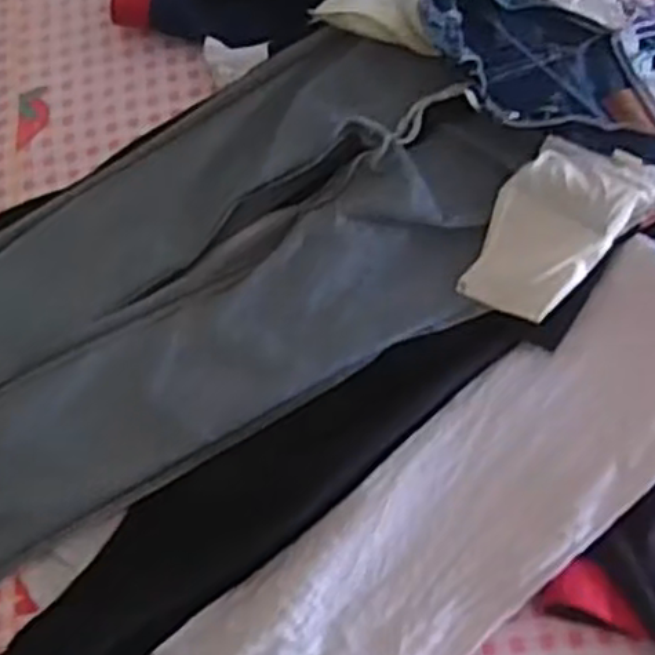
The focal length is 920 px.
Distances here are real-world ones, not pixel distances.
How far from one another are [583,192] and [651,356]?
17.6cm

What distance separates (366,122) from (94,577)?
0.544 m

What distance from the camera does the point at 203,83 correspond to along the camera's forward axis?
3.977 feet

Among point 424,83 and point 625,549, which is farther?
point 424,83

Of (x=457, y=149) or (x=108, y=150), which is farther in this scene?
(x=108, y=150)

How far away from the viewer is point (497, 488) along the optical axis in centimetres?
88.5

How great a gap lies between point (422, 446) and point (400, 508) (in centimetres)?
6.6

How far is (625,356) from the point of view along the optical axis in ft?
2.992

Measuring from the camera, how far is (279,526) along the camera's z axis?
0.889 metres

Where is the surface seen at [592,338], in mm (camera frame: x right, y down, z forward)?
(269, 11, 927)

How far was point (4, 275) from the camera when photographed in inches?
41.29

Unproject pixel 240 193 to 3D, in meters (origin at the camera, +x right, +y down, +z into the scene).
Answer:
(-0.095, -0.146, 1.005)

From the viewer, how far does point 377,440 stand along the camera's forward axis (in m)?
0.908

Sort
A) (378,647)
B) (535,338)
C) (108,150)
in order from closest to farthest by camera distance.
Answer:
(378,647) < (535,338) < (108,150)

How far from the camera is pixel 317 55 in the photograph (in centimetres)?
106.6

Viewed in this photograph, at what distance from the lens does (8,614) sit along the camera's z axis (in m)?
0.917

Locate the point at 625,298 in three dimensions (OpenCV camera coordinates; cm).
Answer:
(30.3, -2.9, 93.0)

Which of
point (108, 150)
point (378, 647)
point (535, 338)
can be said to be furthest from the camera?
point (108, 150)

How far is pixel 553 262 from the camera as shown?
0.911m

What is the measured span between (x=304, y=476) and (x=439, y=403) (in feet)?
0.510

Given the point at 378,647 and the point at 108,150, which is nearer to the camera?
the point at 378,647

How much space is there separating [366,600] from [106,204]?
53.0 centimetres

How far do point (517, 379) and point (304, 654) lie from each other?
0.340 m
